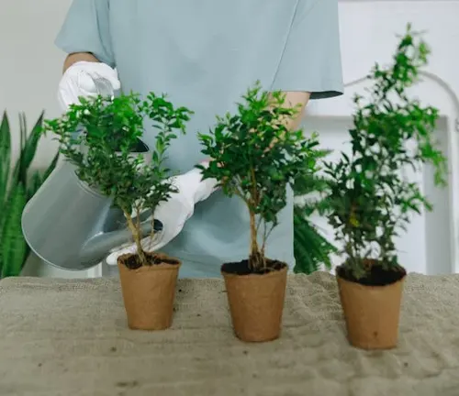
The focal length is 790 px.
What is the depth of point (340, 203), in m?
0.983
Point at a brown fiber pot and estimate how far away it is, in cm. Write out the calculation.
Location: (149, 294)
Endpoints: (147, 329), (157, 255)
Size in the image = √((157 − 147)² + (329 − 255)²) = 75 px
Physical size ≈ 10.2 cm
Depth = focal length × physical size ÷ size in the image = 790 × 10.2 ÷ 75 = 107.4 cm
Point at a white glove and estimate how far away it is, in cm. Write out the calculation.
Location: (173, 213)
Endpoints: (116, 264), (206, 179)
Size in the image = √((206 − 116)² + (264 − 179)²) = 124 px
Physical size ≈ 19.8 cm
Depth = focal length × physical size ÷ size in the image = 790 × 19.8 ÷ 124 = 126.1 cm
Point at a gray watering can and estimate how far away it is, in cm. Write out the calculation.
Location: (75, 222)
Endpoints: (22, 213), (160, 231)
Size in the image = √((160 − 22)² + (231 − 213)²) = 139 px
Physical size ≈ 20.6 cm
Depth = focal length × physical size ÷ size in the image = 790 × 20.6 ÷ 139 = 117.1 cm
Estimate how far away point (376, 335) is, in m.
0.997
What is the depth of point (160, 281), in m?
1.072
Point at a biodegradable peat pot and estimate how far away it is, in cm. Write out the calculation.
Location: (372, 307)
Endpoints: (372, 267), (374, 348)
Size in the image = √((374 − 372)² + (348 − 267)²) = 81 px
Physical size ≈ 10.2 cm
Depth = focal length × physical size ÷ size in the image = 790 × 10.2 ÷ 81 = 99.5 cm
